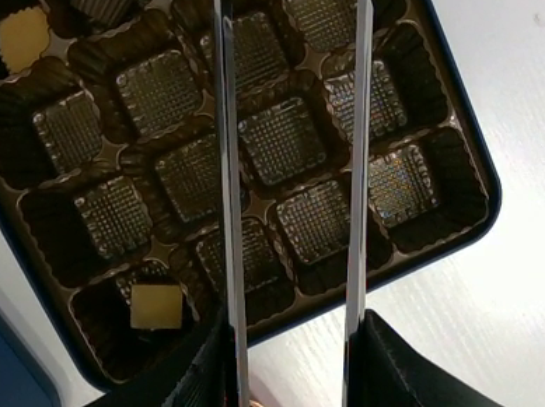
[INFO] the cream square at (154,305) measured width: 2.3 cm
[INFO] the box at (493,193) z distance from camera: 21.7 cm
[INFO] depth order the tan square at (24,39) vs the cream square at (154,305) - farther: The cream square
